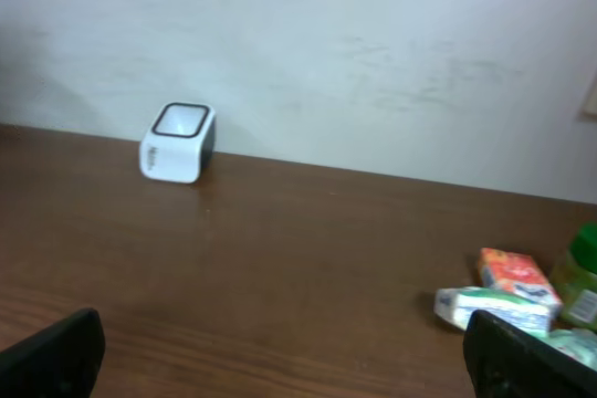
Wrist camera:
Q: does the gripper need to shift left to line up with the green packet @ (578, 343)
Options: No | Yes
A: No
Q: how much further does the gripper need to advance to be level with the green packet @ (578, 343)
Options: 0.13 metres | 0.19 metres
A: 0.13 metres
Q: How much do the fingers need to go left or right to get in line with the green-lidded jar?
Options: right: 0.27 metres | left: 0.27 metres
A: right: 0.27 metres
